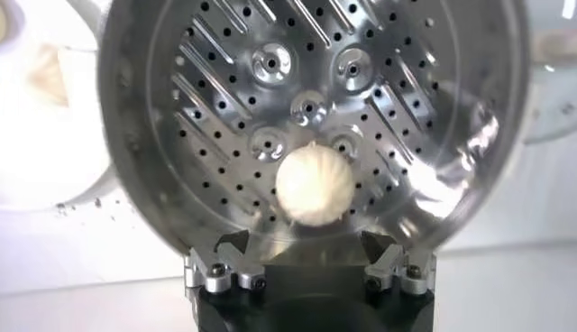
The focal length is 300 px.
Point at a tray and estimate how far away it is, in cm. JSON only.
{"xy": [306, 91], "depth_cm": 27.1}
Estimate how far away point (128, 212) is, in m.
0.460
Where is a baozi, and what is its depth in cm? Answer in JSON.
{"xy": [314, 186], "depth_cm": 26.0}
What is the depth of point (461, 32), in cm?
24.5
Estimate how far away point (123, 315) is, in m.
0.449
